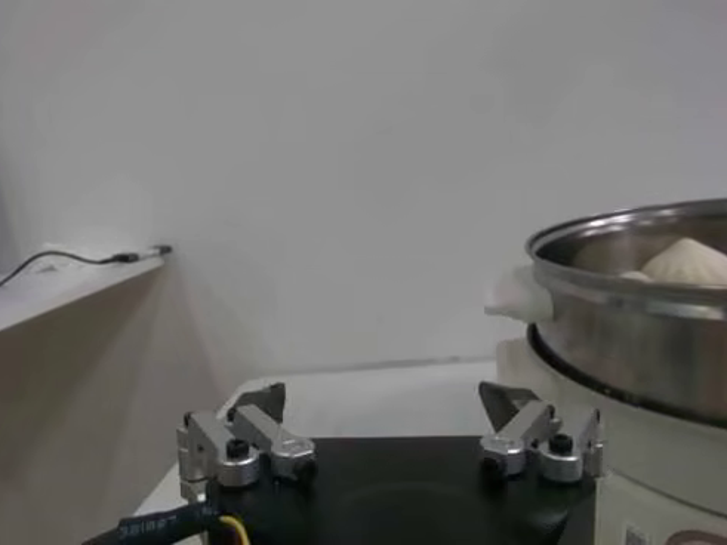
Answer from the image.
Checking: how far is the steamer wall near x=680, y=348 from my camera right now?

24.4cm

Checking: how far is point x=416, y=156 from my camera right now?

65.6cm

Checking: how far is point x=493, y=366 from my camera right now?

67.9cm

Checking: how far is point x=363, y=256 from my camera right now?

69.8cm

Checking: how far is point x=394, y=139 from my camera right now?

65.5cm

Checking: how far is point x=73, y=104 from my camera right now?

71.0cm

